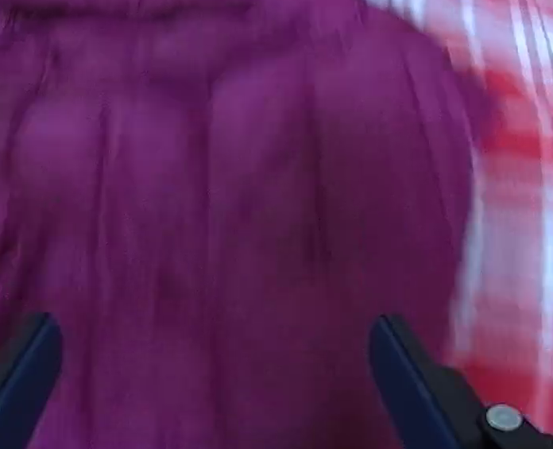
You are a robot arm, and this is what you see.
I'd like the distance from the camera to the spot at (55, 125). In cm, please. Roughly is fine.
20
Camera distance of the spot at (245, 269) in cm? Roughly is fine.
17
What's the depth to the spot at (506, 179) in cm? Roughly is fine.
19
How much distance lies between the spot at (506, 179) and the spot at (509, 342), point to point in cm? Roughly is fine.
7
The spot at (457, 50) — depth in cm? Roughly is fine.
24
What is the depth value of the spot at (321, 27) in cm? Roughly is fine.
24
